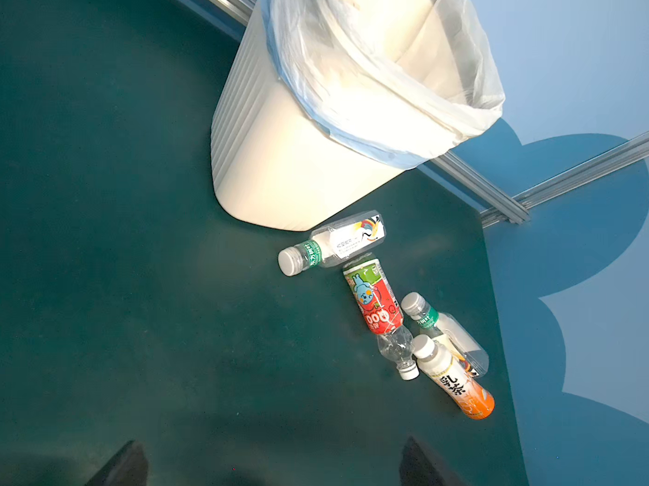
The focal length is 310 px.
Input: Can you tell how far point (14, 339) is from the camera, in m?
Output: It's 0.257 metres away.
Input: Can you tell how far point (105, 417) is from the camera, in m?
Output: It's 0.283 metres away.
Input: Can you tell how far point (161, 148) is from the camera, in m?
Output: It's 0.412 metres away.
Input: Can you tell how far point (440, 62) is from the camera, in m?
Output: It's 0.408 metres away.
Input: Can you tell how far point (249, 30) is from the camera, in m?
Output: It's 0.372 metres away.
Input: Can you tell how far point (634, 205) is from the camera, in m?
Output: It's 0.783 metres away.
